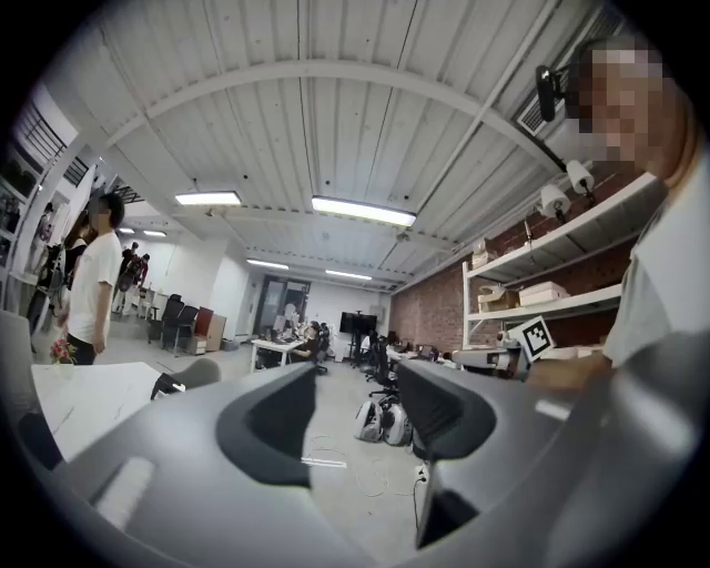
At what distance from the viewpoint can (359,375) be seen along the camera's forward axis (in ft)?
13.194

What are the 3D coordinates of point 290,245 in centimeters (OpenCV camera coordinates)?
(-170.9, -90.2, 392.3)

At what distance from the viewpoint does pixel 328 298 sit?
555.4cm

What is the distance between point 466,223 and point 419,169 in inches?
50.08

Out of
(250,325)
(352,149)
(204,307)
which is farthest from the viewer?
(250,325)

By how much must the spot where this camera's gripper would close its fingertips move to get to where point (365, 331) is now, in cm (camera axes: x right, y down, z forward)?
(20.8, 157.1, 525.9)

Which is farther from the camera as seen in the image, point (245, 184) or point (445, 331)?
point (445, 331)

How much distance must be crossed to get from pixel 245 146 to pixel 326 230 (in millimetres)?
1915

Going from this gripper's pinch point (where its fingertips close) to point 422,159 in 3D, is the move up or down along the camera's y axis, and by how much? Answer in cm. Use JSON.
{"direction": "up", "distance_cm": 132.2}

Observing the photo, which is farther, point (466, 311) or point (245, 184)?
point (245, 184)

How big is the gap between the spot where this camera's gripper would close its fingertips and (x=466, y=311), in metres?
1.720

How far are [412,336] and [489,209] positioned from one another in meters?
3.158

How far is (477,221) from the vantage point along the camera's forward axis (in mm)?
2145

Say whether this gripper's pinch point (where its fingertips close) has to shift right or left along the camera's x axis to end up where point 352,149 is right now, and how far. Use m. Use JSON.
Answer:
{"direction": "left", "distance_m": 0.078}

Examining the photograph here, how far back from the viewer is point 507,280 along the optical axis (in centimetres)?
147.1

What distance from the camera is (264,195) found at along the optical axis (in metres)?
2.223

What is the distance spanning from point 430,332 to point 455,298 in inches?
36.03

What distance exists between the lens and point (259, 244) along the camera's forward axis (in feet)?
13.295

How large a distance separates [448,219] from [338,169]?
1.723 meters

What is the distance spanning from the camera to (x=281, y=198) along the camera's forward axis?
7.439 feet

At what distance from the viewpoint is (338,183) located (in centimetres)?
192.9

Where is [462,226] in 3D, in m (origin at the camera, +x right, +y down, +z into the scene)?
(1.647, -0.883, 2.357)

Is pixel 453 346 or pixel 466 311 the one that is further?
pixel 453 346

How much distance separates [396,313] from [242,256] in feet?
16.576

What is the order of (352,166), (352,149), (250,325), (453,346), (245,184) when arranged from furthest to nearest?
(250,325) → (453,346) → (245,184) → (352,166) → (352,149)

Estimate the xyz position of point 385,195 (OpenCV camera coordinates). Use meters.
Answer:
(0.349, -1.138, 2.044)

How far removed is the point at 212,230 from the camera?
3318mm
